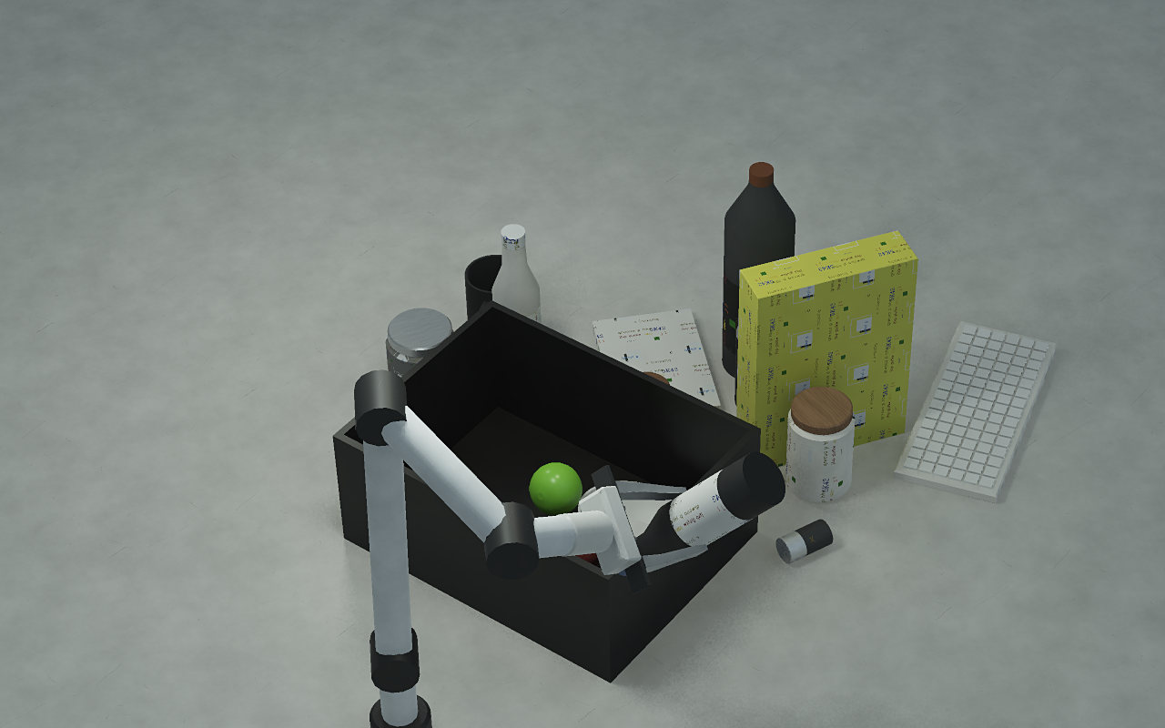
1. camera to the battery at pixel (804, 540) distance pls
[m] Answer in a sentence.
Seen from the camera, the battery at pixel (804, 540) lies at a depth of 3.28m.
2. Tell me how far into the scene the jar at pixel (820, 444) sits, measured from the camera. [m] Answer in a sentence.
The camera is separated from the jar at pixel (820, 444) by 3.30m.
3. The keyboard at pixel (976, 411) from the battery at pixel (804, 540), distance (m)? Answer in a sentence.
Going straight from the keyboard at pixel (976, 411) to the battery at pixel (804, 540) covers 0.33m.
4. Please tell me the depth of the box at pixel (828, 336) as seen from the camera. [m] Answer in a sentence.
From the viewpoint of this photo, the box at pixel (828, 336) is 3.30m away.
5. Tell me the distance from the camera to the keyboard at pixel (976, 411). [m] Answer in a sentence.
The camera is separated from the keyboard at pixel (976, 411) by 3.46m.
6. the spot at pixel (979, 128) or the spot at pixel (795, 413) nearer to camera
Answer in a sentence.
In this photo, of the spot at pixel (979, 128) and the spot at pixel (795, 413), the one closer to the camera is the spot at pixel (795, 413).
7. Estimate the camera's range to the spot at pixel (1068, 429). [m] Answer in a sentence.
The spot at pixel (1068, 429) lies at roughly 3.46m from the camera.
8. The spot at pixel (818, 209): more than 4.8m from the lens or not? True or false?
false
